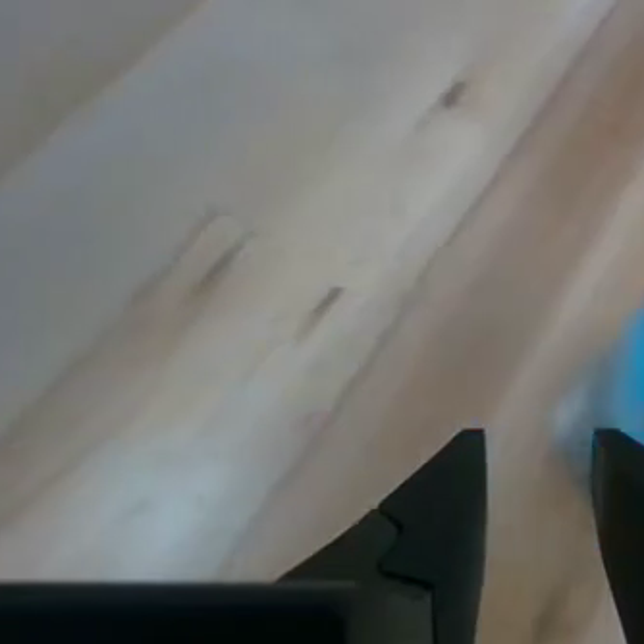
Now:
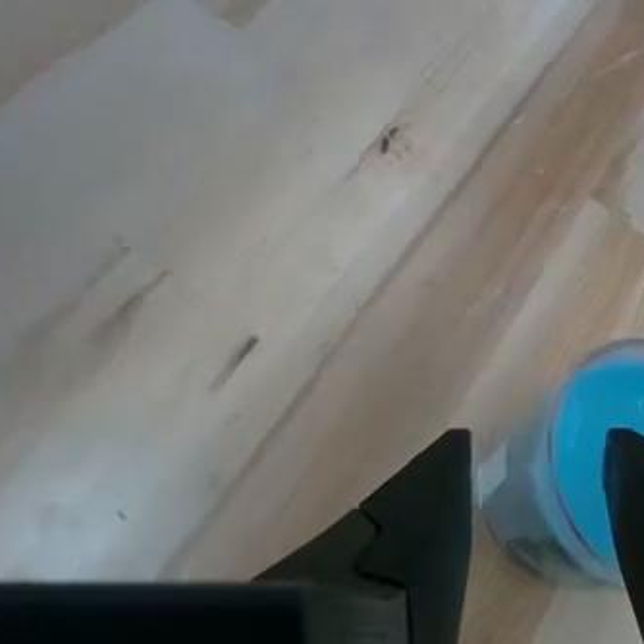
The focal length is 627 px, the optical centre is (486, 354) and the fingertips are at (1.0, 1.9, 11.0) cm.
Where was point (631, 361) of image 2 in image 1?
out of view
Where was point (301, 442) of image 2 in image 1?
[385, 385]
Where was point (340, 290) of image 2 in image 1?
[416, 238]
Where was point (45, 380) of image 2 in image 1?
[148, 338]
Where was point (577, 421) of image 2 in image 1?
out of view
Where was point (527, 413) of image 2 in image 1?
[603, 350]
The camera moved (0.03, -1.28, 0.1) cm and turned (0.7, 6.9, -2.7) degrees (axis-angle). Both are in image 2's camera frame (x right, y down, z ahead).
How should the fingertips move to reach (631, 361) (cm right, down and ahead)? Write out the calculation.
In image 1: out of view, so can't triangulate
Depth by eye ≈ 13.4 cm
Right of the camera = (x - centre x) × depth / focal length = (631 - 486) × 13.4 / 627 = 3.1 cm
Down from the camera = (y - centre y) × depth / focal length = (361 - 354) × 13.4 / 627 = 0.1 cm
Offset = (right, down, depth) - fingertips = (3.1, 0.1, 13.4) - (1.0, 1.9, 11.0) = (2.1, -1.8, 2.4) cm
Would closing now pinch that exact spot? no
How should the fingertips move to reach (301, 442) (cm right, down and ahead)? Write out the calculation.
In image 1: (385, 385)
Lens distortion: small
Corrected for the turn = (385, 385) rotated by (-0.7, -6.9, 2.7) degrees = (304, 387)
Parallax in y = 387 - 442 = -55 px
Pixels from centre = 387 - 354 = 33 px
Depth = (focal length × move down - pixels from centre × move ahead) / parallax = (627 × (-1.28) - 33 × 0.1) / (-55) = (-802.56 - 3.3) / (-55) = -805.86 / (-55) = 14.7 cm
Right of the camera = (x - centre x) × depth / focal length = (301 - 486) × 14.7 / 627 = -4.3 cm
Down from the camera = (y - centre y) × depth / focal length = (442 - 354) × 14.7 / 627 = 2.1 cm
Offset = (right, down, depth) - fingertips = (-4.3, 2.1, 14.7) - (1.0, 1.9, 11.0) = (-5.3, 0.2, 3.7) cm
Would closing now pinch that exact spot? no
